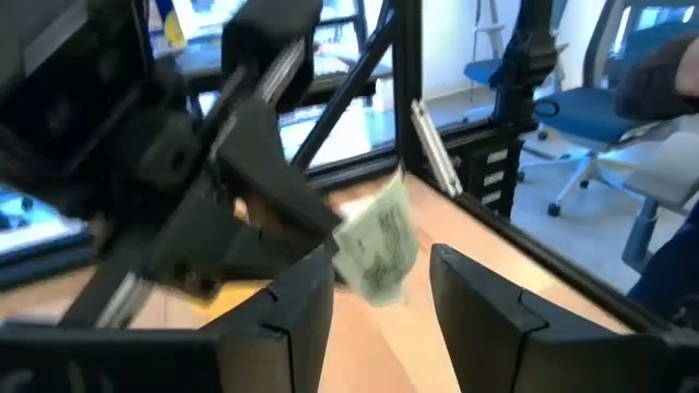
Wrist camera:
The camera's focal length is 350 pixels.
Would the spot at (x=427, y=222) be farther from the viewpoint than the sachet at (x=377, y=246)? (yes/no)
Yes.
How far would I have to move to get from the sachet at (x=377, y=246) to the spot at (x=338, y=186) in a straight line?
Approx. 44.9 centimetres.
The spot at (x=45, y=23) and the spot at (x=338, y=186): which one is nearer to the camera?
The spot at (x=45, y=23).
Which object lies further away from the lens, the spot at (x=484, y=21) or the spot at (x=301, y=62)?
The spot at (x=484, y=21).
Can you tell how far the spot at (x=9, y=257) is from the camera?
Approx. 46.1 centimetres.
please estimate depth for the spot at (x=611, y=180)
Approx. 215.7 centimetres.
